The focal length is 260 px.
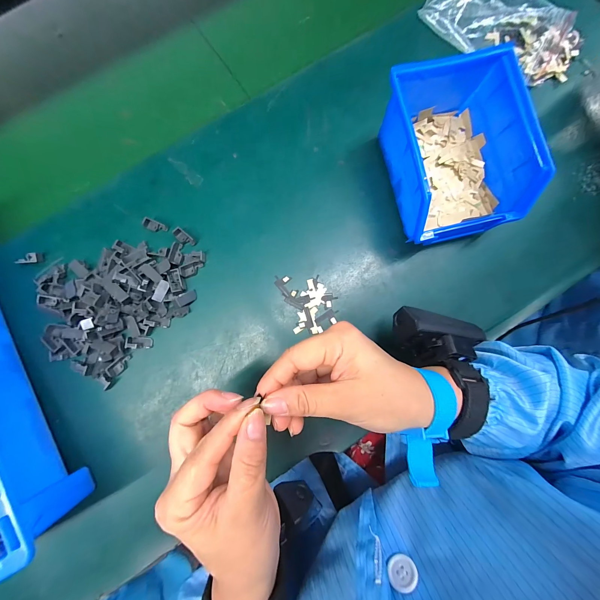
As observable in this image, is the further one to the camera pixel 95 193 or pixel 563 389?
pixel 95 193

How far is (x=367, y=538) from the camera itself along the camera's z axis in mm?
182

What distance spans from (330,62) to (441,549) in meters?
0.459

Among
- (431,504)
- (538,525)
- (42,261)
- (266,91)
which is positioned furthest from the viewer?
(266,91)

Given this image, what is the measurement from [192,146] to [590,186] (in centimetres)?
43.9

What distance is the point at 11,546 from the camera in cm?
17.7

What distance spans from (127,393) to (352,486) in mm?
252

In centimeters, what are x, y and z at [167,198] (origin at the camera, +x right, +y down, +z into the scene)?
(-13.9, -10.7, 27.4)

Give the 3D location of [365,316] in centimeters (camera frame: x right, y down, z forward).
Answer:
(6.8, 1.7, 26.7)

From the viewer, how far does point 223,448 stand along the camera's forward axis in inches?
6.00

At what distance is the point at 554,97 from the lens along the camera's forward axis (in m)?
0.309

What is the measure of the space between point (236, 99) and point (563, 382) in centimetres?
41.6

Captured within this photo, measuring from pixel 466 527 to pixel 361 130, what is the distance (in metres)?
0.360

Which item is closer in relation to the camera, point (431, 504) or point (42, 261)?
point (431, 504)

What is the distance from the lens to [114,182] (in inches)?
10.88

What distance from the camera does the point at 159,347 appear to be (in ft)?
0.862

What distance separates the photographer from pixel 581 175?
0.291 metres

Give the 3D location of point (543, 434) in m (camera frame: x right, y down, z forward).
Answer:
(0.194, 0.107, 0.207)

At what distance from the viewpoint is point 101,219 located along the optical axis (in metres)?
0.273

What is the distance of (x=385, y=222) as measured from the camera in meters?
0.281

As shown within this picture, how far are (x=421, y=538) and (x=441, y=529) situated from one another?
1.6cm

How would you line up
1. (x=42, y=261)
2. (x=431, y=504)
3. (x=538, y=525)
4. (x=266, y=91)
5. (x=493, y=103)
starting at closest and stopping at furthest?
1. (x=538, y=525)
2. (x=431, y=504)
3. (x=493, y=103)
4. (x=42, y=261)
5. (x=266, y=91)
